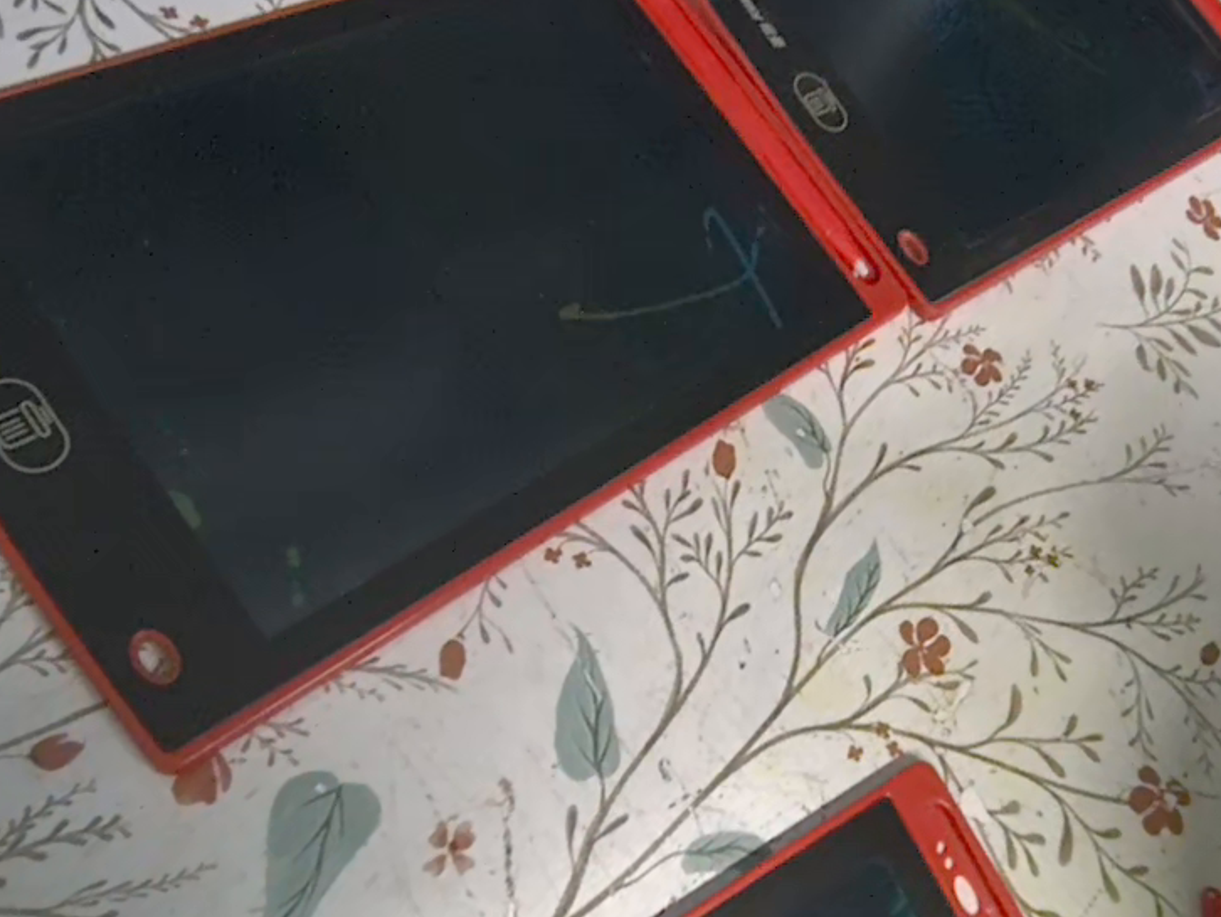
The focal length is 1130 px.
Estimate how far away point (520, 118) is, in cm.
30.0
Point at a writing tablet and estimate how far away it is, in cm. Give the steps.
Position in the image: (295, 293)
Edge pixels: (198, 39), (524, 542)
Apparent size = √((524 - 198)² + (542 - 39)²) = 599 px
Actual size ≈ 14.1 cm
Depth = focal length · actual size / apparent size = 1130 · 14.1 / 599 = 26.6 cm
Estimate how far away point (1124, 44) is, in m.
0.42
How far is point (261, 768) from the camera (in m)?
0.22
